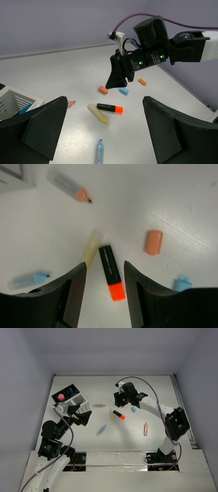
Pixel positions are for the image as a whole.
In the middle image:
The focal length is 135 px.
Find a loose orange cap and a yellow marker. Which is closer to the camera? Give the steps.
Loose orange cap: at (154, 242), depth: about 22.6 cm
Yellow marker: at (90, 248), depth: about 25.6 cm
Comparison: 22.6 < 25.6
Closer to the camera: loose orange cap
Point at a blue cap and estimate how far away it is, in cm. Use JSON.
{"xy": [182, 283], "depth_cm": 22.7}
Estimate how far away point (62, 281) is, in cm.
9.1
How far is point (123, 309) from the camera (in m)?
0.264
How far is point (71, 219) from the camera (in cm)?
26.6
